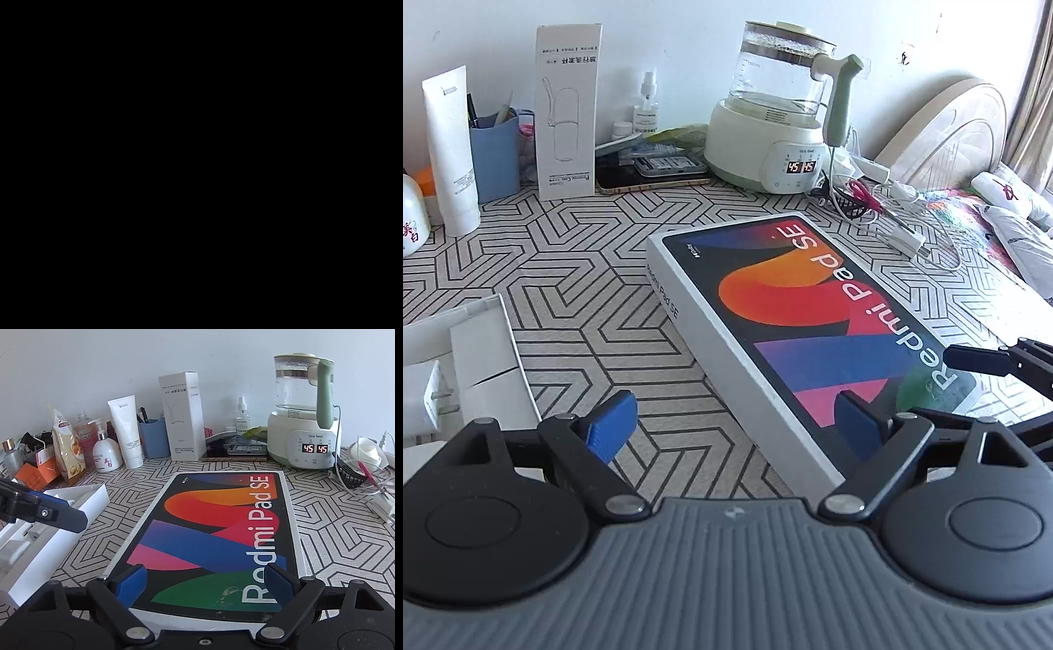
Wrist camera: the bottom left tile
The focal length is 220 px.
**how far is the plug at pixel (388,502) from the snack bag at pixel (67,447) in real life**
66.0 centimeters.

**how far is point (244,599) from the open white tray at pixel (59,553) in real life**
24.9 centimeters.

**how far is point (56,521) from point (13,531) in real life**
26.7 centimeters.

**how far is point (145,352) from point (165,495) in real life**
47.2 centimeters.

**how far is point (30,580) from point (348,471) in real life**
50.6 centimeters.

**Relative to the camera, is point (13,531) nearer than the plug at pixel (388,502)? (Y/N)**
N.

